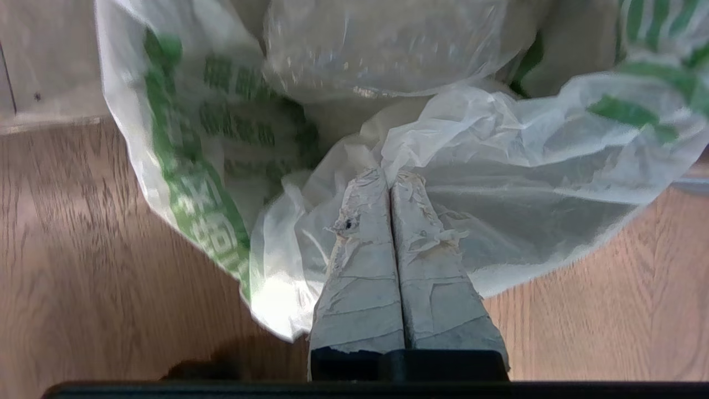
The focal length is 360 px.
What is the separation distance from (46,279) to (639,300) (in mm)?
770

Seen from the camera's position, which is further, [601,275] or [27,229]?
[27,229]

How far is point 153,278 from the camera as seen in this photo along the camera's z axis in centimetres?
48.1

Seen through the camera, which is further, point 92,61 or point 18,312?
point 18,312

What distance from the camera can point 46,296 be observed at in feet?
1.68

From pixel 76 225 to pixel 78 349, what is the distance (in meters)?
0.19

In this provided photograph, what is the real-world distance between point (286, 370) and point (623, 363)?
1.362 ft

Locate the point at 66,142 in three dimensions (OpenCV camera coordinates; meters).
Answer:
(-0.378, -0.079, 0.462)

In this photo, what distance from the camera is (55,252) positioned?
49.4cm

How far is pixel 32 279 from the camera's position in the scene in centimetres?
50.8

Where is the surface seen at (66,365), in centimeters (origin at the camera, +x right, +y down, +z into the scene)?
(-43.2, 24.2, 52.8)

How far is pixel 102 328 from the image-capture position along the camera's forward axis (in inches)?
19.97

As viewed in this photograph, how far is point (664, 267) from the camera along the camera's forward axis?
1.288 ft

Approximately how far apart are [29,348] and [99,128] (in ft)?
1.18

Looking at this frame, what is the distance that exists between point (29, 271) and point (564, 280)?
0.71 metres

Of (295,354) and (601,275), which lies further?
(295,354)

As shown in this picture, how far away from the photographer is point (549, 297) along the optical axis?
1.362 ft

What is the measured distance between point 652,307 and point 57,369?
31.70 inches

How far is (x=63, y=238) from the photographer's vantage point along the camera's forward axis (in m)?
0.49

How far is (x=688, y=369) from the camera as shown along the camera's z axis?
407 mm

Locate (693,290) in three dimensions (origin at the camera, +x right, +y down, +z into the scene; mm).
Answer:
(374, 97, 393)
